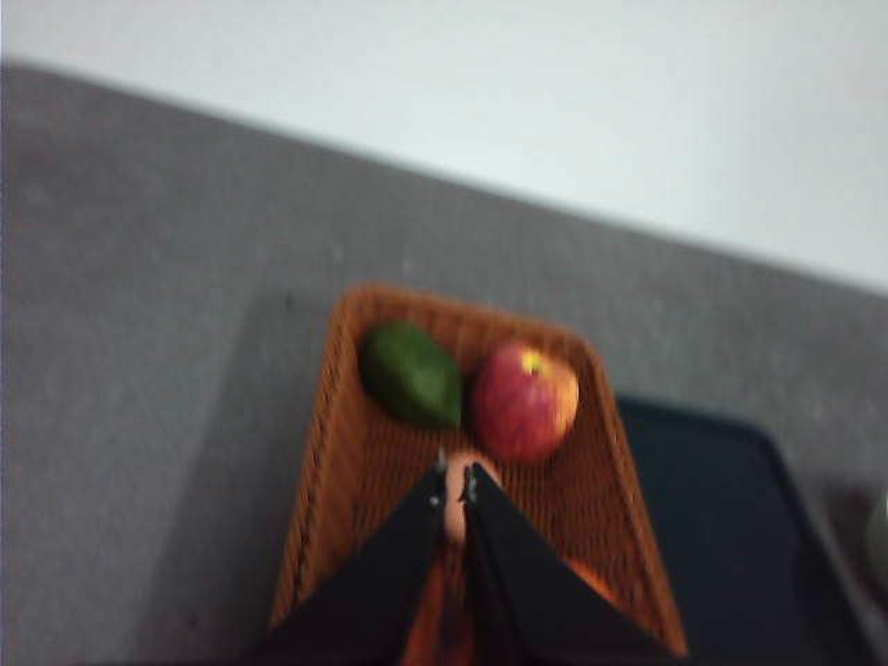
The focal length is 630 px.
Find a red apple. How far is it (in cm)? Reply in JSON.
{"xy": [526, 400], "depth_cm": 38.8}
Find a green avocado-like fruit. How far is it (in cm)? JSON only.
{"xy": [412, 372], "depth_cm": 39.9}
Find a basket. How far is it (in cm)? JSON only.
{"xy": [354, 473], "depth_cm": 37.9}
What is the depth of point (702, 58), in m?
0.660
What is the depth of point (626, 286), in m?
0.679
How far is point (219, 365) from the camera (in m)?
0.433
